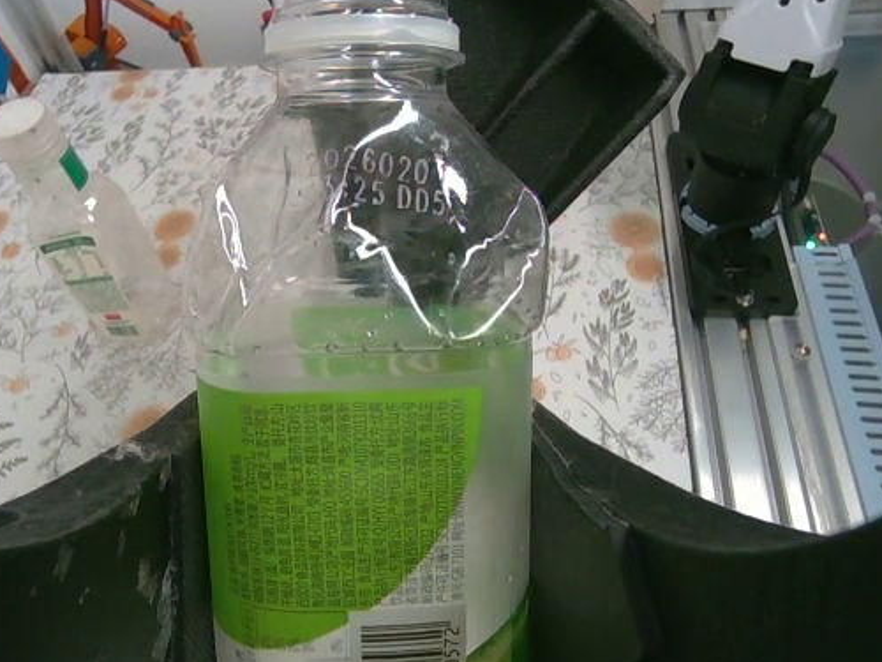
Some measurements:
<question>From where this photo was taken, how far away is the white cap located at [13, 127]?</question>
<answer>Depth: 414 millimeters.</answer>
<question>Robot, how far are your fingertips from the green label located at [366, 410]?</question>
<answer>About 56 millimeters.</answer>
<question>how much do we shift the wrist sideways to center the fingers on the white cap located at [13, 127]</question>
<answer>Maybe 215 millimeters left.</answer>
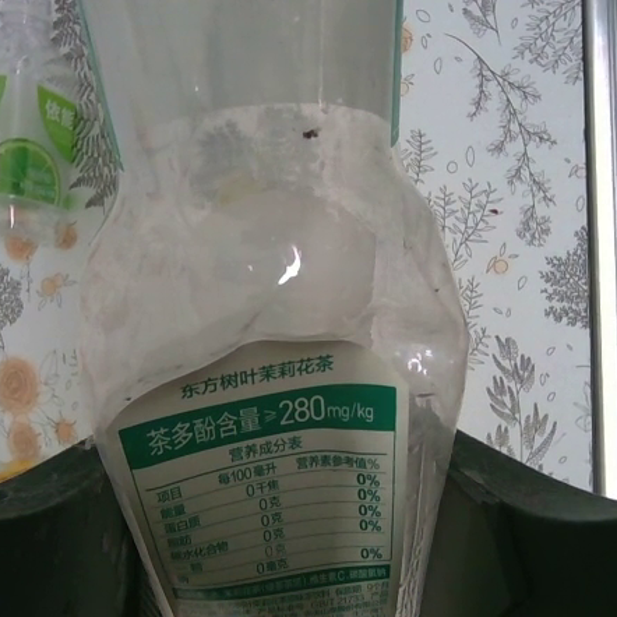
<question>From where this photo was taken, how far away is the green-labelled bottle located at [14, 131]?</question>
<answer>Depth: 332 millimeters.</answer>
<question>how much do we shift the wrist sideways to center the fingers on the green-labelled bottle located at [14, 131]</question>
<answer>Maybe 169 millimeters left.</answer>
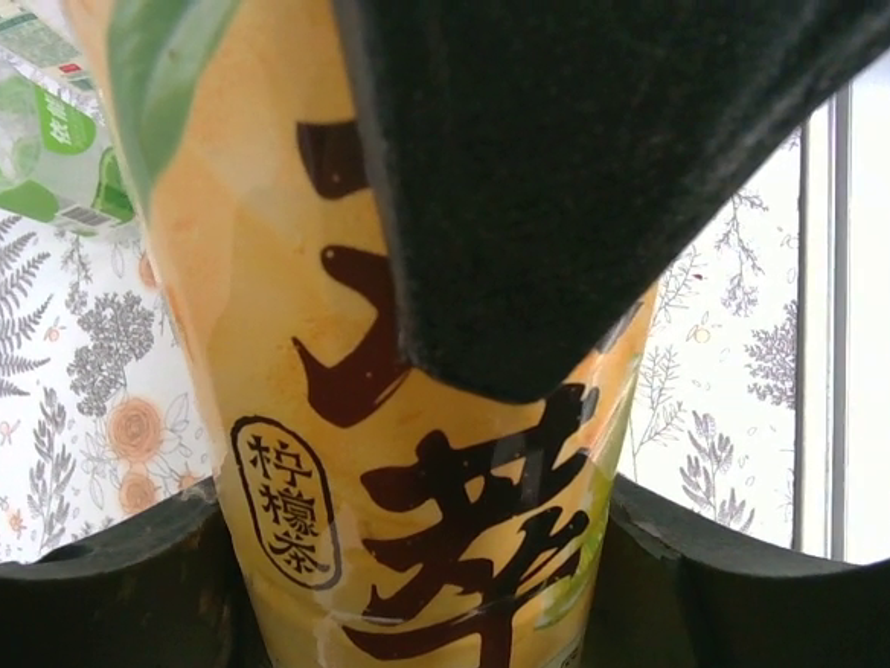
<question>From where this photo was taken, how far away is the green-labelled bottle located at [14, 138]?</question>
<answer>Depth: 287 millimeters.</answer>
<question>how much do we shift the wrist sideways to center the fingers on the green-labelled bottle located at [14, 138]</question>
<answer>Maybe 201 millimeters left.</answer>
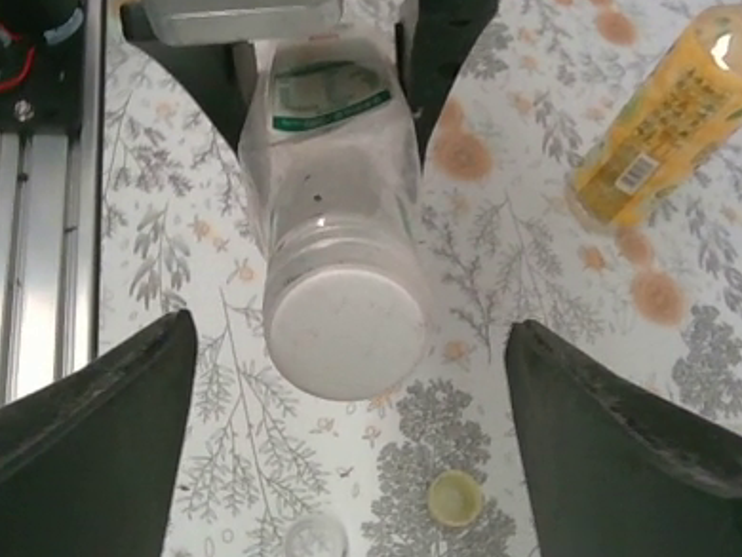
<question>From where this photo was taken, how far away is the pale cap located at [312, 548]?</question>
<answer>Depth: 407 millimeters.</answer>
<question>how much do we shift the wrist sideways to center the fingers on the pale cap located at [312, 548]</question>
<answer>Maybe 23 millimeters left.</answer>
